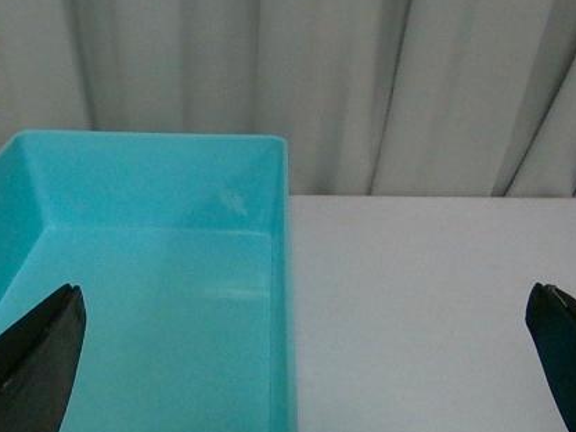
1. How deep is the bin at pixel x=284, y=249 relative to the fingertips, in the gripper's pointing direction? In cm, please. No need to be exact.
approx. 21 cm
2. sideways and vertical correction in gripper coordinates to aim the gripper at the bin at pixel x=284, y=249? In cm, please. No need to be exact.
1 cm to the right; 15 cm down
